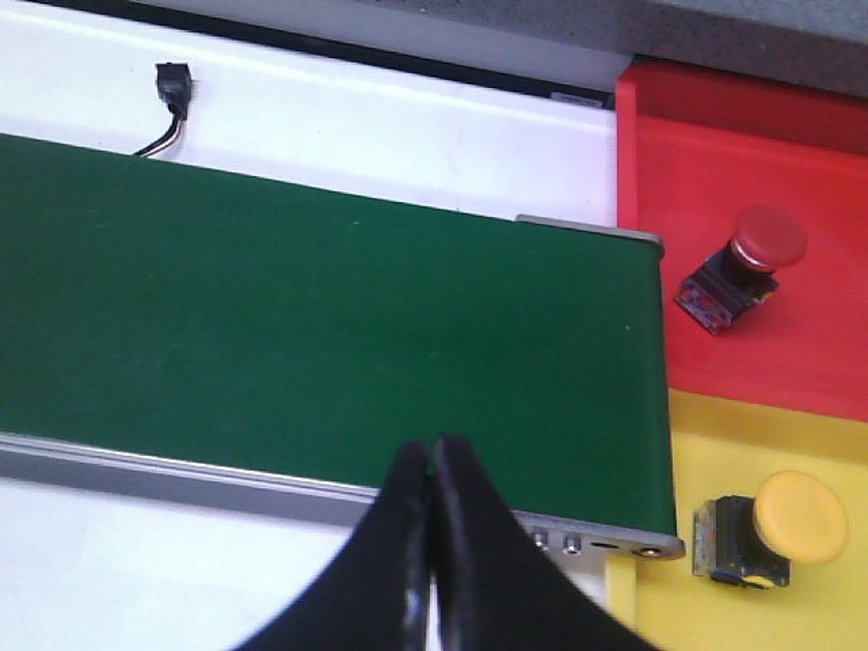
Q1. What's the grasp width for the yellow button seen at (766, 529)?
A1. 3.8 centimetres.

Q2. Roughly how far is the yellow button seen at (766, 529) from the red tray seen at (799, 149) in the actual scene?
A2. 32.8 centimetres.

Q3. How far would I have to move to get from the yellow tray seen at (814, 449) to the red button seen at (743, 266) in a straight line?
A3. 10.8 centimetres.

